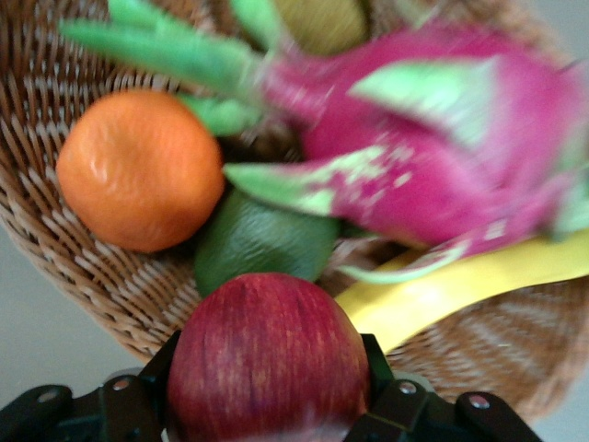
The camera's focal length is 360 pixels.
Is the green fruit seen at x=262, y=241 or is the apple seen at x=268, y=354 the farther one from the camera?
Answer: the green fruit
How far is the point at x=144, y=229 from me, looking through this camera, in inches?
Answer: 5.7 inches
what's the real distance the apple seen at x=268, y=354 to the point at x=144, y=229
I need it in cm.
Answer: 7.7 centimeters
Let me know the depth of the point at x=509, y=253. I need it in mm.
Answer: 175 millimeters
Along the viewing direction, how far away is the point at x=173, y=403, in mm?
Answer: 107 millimeters
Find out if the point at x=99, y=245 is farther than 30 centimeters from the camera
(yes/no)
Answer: no
